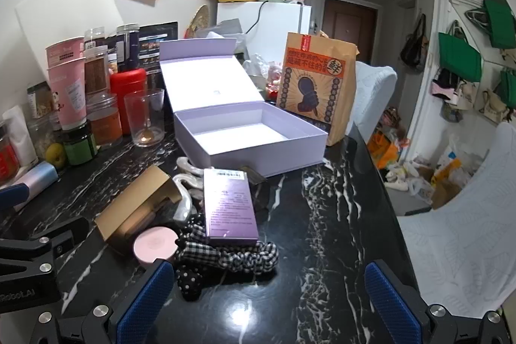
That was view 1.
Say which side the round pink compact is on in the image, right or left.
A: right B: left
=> B
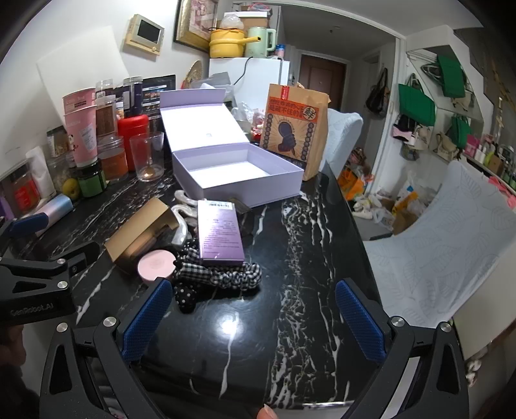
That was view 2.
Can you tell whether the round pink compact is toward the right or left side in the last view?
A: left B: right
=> A
